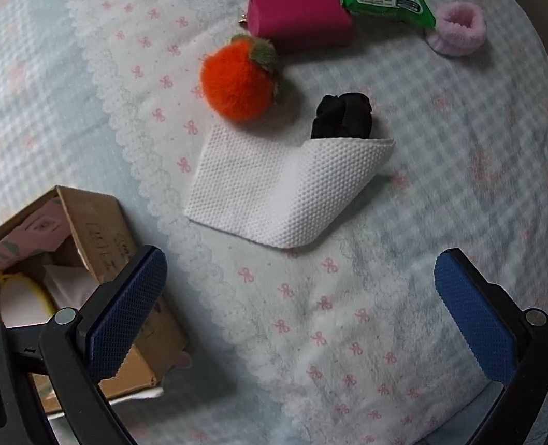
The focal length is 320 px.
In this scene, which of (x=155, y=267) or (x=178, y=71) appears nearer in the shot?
(x=155, y=267)

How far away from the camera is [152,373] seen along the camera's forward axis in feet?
0.68

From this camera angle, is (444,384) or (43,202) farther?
(444,384)

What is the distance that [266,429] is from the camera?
30.0 cm

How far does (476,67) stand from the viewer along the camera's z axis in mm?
286

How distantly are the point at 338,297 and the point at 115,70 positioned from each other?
0.34m

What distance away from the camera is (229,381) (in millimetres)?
302

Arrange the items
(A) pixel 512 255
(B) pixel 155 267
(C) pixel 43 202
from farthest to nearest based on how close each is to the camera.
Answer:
(A) pixel 512 255
(C) pixel 43 202
(B) pixel 155 267

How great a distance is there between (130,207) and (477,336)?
313 millimetres

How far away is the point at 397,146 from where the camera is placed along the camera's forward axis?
0.29m

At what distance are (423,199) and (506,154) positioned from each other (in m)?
0.12

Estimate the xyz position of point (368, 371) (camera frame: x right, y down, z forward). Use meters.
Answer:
(0.092, 0.159, 0.296)

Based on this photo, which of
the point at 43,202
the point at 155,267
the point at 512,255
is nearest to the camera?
the point at 155,267

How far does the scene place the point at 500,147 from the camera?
0.935 feet

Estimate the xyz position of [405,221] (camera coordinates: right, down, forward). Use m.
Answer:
(0.128, 0.002, 0.295)

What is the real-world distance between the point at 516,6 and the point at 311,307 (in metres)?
0.47

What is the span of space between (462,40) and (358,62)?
122mm

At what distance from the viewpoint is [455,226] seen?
0.948ft

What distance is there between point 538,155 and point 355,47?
26.3 cm

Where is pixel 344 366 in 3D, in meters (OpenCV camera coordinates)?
(0.067, 0.150, 0.298)

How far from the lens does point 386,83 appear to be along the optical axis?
0.958 feet

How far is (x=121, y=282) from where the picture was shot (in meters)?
0.09

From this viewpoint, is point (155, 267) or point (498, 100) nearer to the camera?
point (155, 267)
